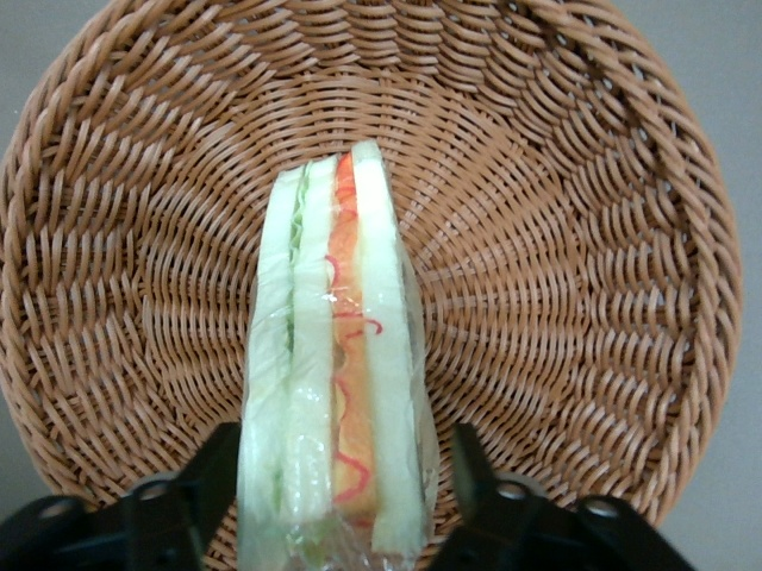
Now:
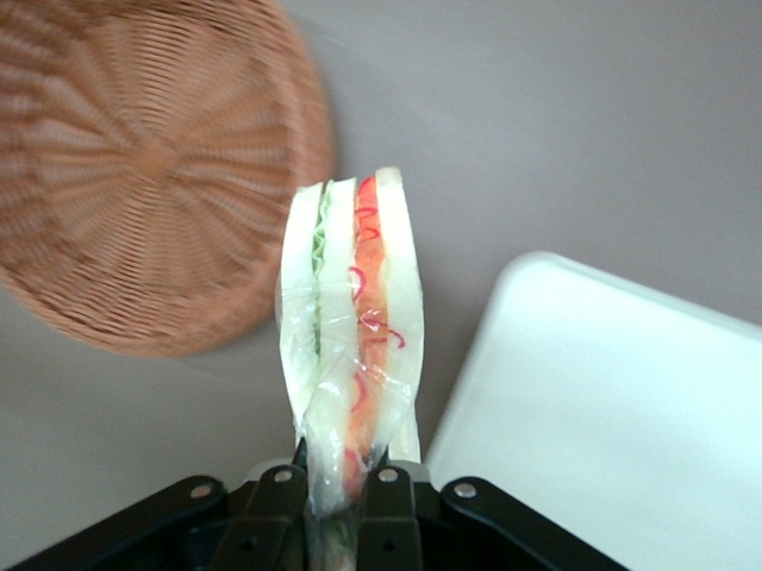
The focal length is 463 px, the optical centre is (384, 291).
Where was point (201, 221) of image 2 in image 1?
hidden
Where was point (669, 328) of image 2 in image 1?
out of view
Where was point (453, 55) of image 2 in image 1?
out of view
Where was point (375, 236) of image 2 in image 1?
moved
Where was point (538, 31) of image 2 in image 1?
out of view
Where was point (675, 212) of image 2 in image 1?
out of view
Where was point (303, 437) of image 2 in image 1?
on the gripper
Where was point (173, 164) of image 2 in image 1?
hidden
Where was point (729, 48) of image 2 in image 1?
out of view
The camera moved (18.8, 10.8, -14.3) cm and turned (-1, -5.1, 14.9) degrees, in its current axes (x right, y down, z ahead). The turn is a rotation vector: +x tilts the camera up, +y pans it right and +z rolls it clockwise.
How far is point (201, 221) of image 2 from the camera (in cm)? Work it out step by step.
Same point in image 1: hidden, so can't triangulate
Depth by eye ≈ 37.0 cm
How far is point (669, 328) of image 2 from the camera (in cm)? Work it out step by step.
Same point in image 1: out of view, so can't triangulate
Depth by eye ≈ 35.9 cm
